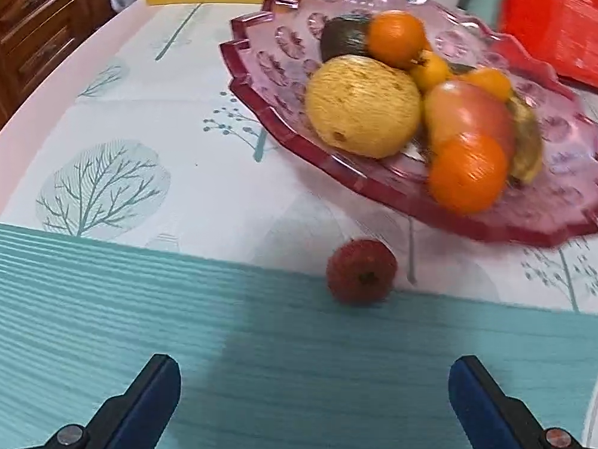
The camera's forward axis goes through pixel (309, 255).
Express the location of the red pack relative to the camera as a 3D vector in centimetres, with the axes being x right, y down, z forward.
(32.3, -29.4, 29.9)

